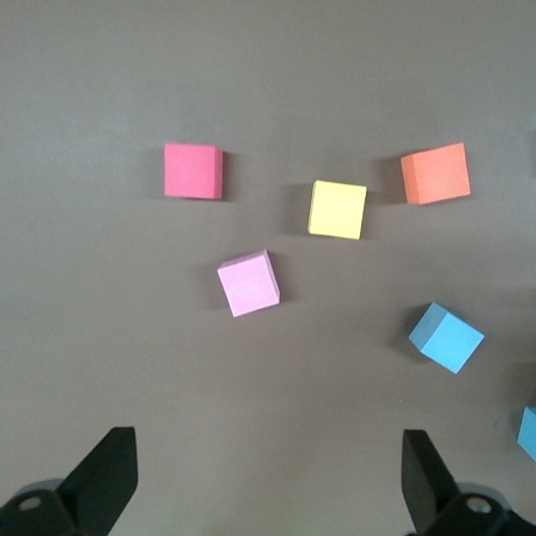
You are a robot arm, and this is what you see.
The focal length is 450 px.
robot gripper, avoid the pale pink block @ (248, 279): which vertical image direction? Down.
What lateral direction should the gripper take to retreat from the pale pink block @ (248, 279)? Right.
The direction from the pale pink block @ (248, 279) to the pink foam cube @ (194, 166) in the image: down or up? Up.
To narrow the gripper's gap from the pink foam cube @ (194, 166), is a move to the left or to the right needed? Left.
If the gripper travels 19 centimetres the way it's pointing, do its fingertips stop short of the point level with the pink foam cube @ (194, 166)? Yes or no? Yes.
